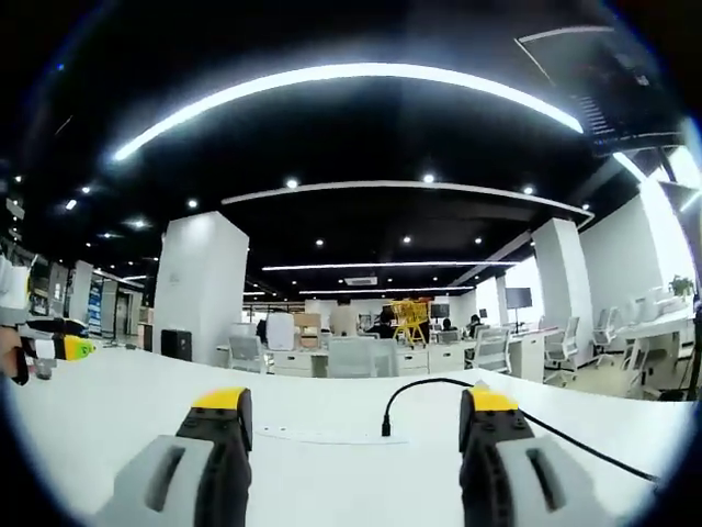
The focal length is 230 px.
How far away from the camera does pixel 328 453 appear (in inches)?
11.36

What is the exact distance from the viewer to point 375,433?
1.216 feet

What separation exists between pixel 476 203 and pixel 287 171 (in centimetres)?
285.5

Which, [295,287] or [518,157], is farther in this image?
[295,287]

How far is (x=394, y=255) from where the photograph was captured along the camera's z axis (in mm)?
5259

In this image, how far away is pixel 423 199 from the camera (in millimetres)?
3231

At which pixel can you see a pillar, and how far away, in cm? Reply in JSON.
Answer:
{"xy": [197, 289], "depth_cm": 236.3}

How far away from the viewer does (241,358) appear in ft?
7.43

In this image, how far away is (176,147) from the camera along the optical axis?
72.41 inches

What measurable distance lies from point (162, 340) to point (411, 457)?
2733 mm

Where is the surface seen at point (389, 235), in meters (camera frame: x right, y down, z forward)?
(0.685, -0.838, 4.357)

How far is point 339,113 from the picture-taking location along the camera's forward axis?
73.01 inches

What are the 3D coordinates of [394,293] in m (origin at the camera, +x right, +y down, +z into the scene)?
(0.981, 0.354, 5.614)

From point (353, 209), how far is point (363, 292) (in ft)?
8.07

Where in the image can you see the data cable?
(422, 381)

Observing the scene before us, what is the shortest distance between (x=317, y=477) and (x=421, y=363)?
212.7cm

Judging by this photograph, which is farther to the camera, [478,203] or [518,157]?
[478,203]

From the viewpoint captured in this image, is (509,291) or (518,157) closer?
(518,157)

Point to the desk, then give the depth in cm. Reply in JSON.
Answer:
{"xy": [329, 472], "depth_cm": 23.2}

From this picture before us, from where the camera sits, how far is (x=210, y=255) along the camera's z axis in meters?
2.52
